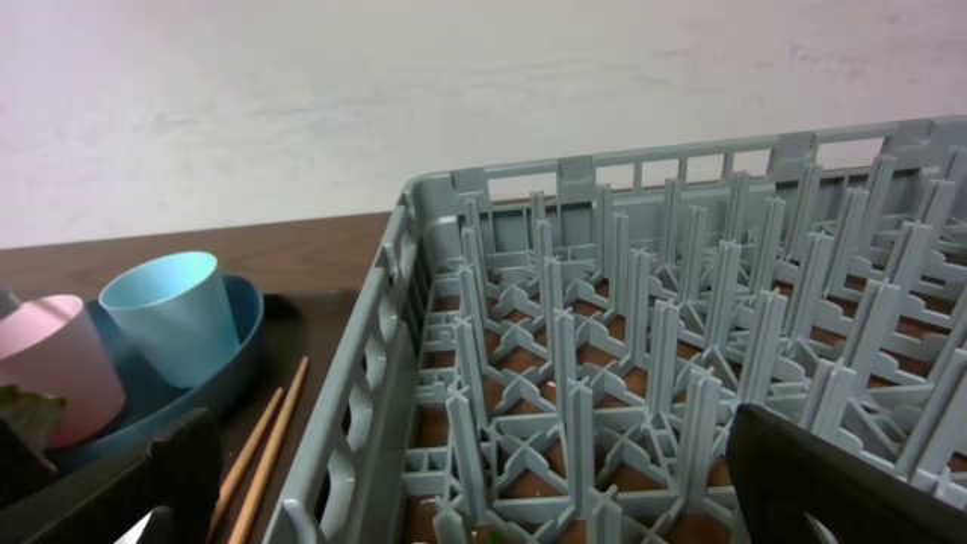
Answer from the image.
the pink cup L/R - Left.
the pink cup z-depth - 30.0 cm.
